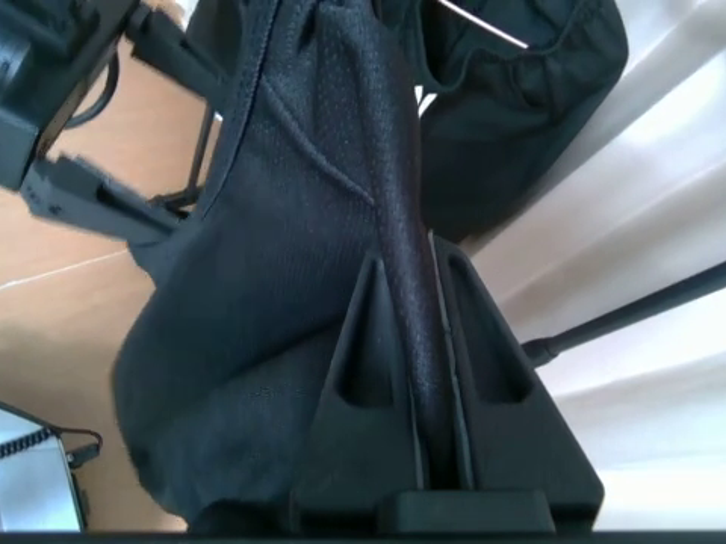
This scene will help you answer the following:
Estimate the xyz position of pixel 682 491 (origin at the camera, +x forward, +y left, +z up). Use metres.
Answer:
(0.758, -0.518, -0.356)

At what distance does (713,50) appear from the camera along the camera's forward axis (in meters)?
0.45

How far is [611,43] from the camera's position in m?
0.50

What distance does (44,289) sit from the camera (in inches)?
40.47

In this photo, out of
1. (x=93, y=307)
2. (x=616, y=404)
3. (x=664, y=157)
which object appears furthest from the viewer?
(x=93, y=307)

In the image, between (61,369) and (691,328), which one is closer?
(691,328)

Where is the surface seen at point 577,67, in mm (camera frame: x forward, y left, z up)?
(527, -238, 227)

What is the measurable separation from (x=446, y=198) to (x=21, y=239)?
0.92m

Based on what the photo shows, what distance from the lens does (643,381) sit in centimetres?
70.3

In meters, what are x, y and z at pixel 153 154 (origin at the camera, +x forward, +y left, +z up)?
(1.283, 0.544, 0.306)

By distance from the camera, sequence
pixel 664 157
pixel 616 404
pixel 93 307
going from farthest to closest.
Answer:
pixel 93 307, pixel 616 404, pixel 664 157

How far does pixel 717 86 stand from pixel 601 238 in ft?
0.77

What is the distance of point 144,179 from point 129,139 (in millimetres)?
121

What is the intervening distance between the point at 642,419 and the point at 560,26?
59.7cm

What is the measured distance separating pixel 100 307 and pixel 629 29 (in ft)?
3.53

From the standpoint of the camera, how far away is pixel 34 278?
1.03m

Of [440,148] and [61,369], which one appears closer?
[440,148]

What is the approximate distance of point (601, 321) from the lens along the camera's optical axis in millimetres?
471

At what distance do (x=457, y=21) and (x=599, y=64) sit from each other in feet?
0.55

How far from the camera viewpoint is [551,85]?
0.54 m

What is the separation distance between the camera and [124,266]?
3.674ft

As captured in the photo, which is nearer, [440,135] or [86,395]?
[440,135]

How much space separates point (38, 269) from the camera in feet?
3.41
